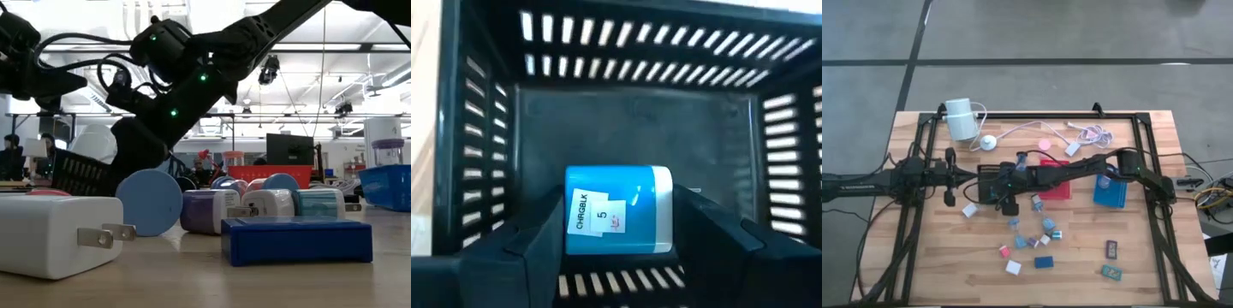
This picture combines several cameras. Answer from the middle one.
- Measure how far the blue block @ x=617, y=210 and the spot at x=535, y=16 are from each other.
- 8.6 centimeters
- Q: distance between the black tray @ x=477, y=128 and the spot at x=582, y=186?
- 4.5 centimeters
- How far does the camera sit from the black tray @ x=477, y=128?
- 9.9 centimeters
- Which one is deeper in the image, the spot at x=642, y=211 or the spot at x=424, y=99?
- The spot at x=424, y=99
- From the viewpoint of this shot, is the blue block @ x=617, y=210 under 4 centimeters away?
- No
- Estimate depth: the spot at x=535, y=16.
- 11.3 centimeters
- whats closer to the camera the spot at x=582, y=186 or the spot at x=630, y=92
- The spot at x=582, y=186
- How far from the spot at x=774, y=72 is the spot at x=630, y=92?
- 8.2 centimeters
